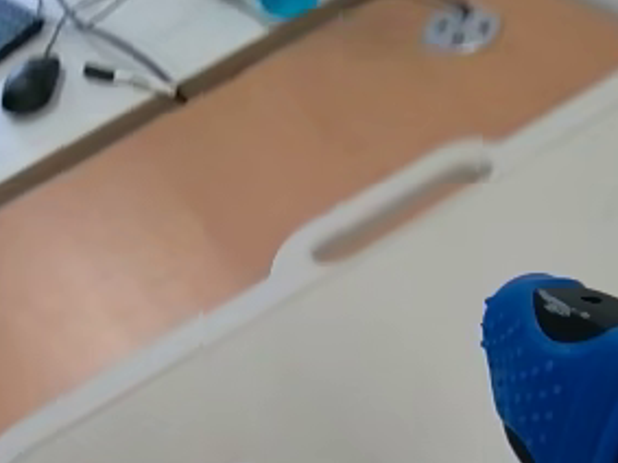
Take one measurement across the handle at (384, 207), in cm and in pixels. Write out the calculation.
Actual span ≈ 13.0 cm
Opposite edges: (273, 271), (488, 148)
Apparent span = √((488 - 273)² + (271 - 148)²) = 248 px
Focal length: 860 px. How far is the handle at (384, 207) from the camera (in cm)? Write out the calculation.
Depth = focal length · actual span / apparent span = 860 · 13.0 / 248 = 45.1 cm
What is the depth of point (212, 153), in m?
0.849
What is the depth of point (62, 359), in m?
0.735
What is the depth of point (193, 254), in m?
0.769
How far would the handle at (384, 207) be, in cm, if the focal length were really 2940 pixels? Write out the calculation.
Depth = focal length · actual span / apparent span = 2940 · 13.0 / 248 = 154.1 cm
